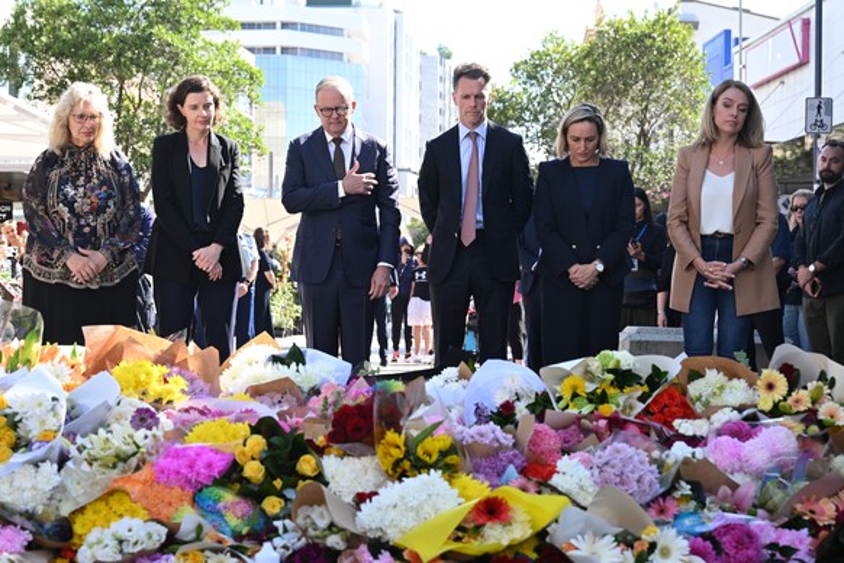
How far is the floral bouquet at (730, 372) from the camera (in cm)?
352.1
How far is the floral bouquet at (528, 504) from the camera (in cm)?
239.6
